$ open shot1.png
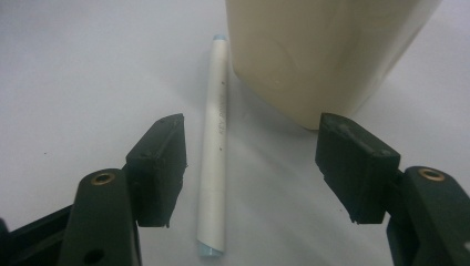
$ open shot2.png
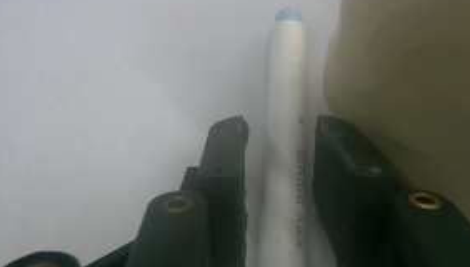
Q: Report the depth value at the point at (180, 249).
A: Depth: 6.0 centimetres.
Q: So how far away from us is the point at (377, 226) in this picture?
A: It's about 7.1 centimetres away.
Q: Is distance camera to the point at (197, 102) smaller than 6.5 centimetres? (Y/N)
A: N
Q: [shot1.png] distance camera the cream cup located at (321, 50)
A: It's roughly 9.2 centimetres from the lens.
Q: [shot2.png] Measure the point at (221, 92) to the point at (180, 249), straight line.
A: Around 7.4 centimetres.
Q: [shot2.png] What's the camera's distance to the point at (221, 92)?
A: Approximately 12.6 centimetres.
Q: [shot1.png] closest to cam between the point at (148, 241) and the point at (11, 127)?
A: It's the point at (148, 241).
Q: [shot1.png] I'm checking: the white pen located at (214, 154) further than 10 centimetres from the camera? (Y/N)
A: Y
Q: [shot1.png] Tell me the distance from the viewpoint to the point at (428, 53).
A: I'd estimate 17.2 centimetres.
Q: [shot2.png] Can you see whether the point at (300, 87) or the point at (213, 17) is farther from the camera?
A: the point at (213, 17)
